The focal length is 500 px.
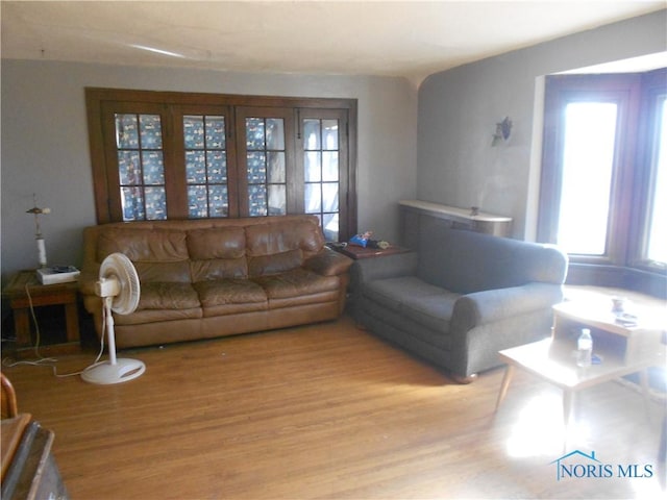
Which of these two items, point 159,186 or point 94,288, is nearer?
point 94,288

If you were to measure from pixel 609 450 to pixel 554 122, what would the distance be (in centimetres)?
267

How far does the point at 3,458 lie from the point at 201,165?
4.03 metres

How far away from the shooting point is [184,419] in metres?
2.89

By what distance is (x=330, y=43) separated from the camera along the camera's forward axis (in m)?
3.81

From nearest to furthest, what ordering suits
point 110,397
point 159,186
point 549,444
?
point 549,444, point 110,397, point 159,186

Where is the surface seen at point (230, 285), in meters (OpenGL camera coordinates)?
(-0.86, -0.30, -4.19)

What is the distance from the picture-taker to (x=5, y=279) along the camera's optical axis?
4.34 meters

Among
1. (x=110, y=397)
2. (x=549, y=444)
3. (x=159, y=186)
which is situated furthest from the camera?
(x=159, y=186)

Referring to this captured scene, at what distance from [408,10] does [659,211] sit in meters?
2.52

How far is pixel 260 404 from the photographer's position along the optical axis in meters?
3.05

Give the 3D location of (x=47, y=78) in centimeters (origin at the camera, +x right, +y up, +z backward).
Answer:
(-248, 149, -432)

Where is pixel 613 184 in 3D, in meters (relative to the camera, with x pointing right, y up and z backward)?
(2.29, 0.53, -4.08)

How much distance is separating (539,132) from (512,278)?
4.57 feet

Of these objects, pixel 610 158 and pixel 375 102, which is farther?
pixel 375 102

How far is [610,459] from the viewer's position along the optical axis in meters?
2.43

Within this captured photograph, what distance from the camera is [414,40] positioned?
376 cm

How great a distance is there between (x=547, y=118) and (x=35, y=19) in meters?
3.78

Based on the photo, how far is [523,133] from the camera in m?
4.20

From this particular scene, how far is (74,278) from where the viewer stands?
13.0 ft

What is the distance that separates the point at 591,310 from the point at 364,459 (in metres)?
1.55

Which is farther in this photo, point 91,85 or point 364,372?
point 91,85

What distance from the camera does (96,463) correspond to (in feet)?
8.10
